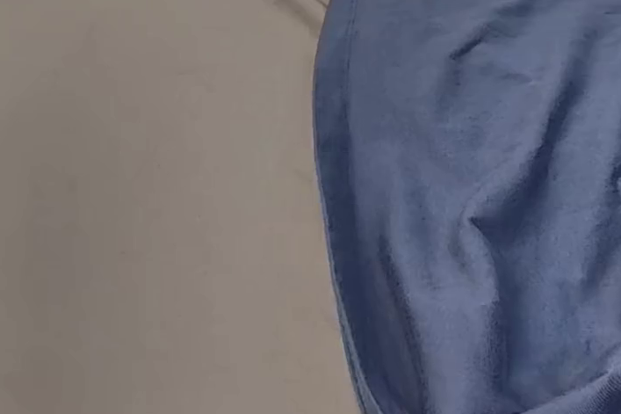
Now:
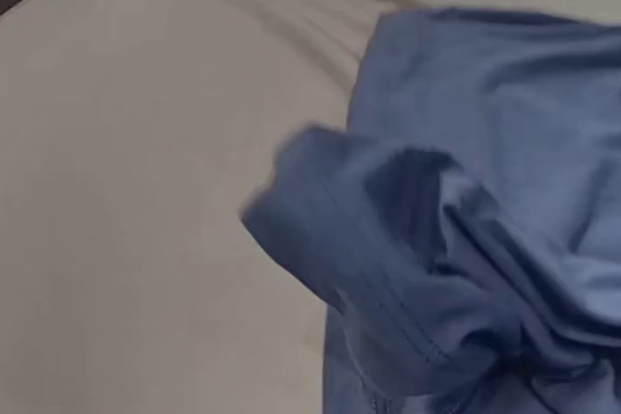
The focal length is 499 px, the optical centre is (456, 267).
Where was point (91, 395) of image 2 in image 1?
[113, 253]
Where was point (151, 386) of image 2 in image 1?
[162, 240]
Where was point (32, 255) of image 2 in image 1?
[53, 164]
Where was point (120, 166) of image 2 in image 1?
[125, 93]
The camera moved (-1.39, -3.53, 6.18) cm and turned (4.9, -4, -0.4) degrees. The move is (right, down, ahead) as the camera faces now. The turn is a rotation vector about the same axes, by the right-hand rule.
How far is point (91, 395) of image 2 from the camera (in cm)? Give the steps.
In image 1: (113, 253)
Lens distortion: too large to triangulate
Depth: about 14.2 cm
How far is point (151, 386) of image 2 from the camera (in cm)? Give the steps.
In image 1: (162, 240)
Lens distortion: too large to triangulate
Depth: about 14.5 cm
